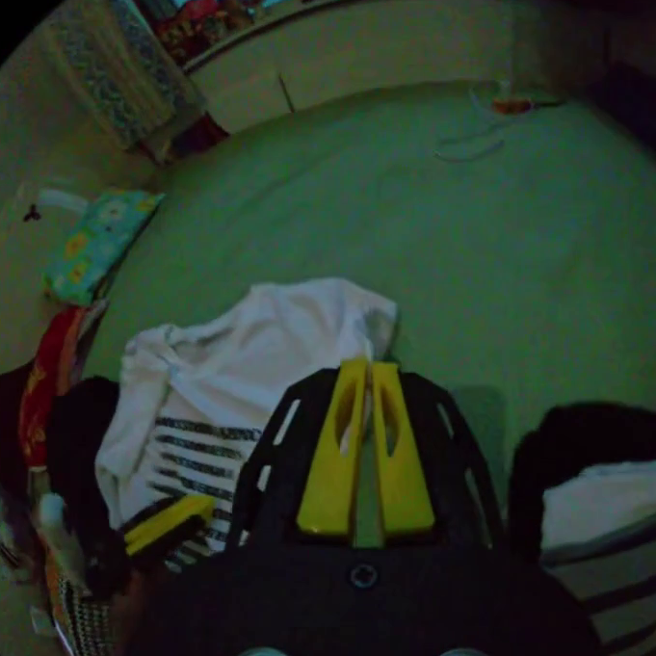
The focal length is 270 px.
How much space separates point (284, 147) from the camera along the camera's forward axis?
839mm

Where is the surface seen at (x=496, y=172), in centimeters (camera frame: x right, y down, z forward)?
(30.9, -31.9, 42.2)

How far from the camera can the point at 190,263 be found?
0.65 m

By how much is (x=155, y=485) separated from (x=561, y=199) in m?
0.85

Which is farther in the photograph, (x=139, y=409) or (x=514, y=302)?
(x=139, y=409)

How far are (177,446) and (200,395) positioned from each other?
0.307ft

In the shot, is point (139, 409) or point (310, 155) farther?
point (310, 155)

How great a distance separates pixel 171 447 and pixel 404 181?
631 mm

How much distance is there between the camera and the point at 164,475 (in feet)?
1.18

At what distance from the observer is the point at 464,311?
0.989 ft

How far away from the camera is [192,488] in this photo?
1.068 ft

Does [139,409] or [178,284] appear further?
[178,284]

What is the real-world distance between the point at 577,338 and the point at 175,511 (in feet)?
1.72

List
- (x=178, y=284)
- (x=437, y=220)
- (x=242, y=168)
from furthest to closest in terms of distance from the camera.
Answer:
(x=242, y=168), (x=178, y=284), (x=437, y=220)

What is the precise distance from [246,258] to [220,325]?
6.82 inches

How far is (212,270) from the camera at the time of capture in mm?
577

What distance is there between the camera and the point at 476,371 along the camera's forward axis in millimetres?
260

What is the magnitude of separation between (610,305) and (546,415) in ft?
0.63

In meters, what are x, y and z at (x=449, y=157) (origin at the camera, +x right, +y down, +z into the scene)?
(0.243, -0.382, 0.496)

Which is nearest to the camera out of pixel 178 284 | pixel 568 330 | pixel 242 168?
pixel 568 330

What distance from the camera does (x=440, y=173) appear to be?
0.47m

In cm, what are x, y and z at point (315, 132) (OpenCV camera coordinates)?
(-6.7, -68.2, 83.0)

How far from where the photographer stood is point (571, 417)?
0.624 feet
